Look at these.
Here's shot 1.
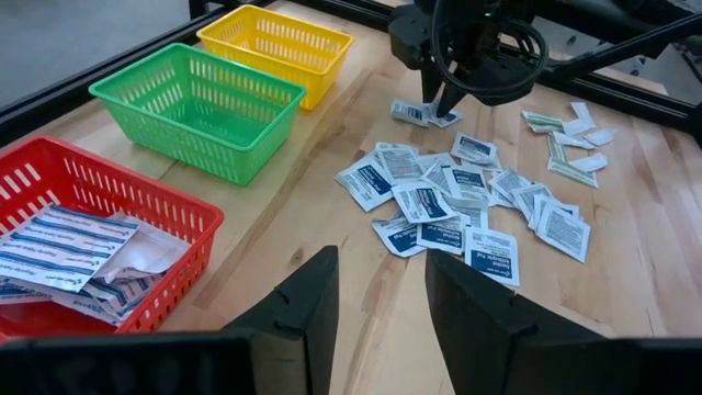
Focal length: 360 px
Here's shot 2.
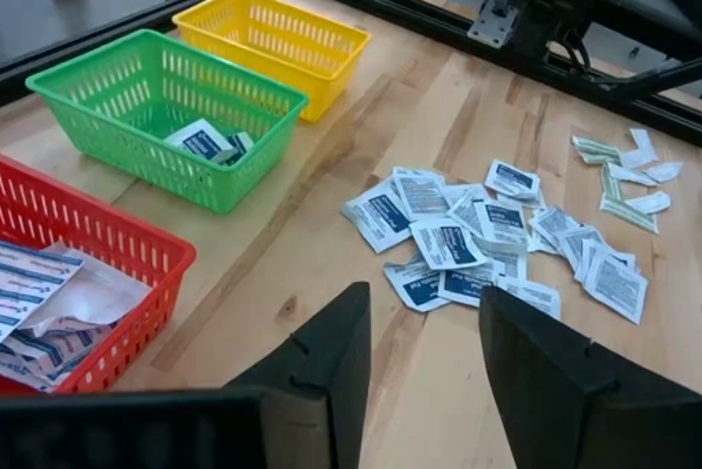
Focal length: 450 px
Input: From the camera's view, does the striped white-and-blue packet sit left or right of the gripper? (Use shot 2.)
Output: left
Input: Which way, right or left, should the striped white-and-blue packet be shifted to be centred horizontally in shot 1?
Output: right
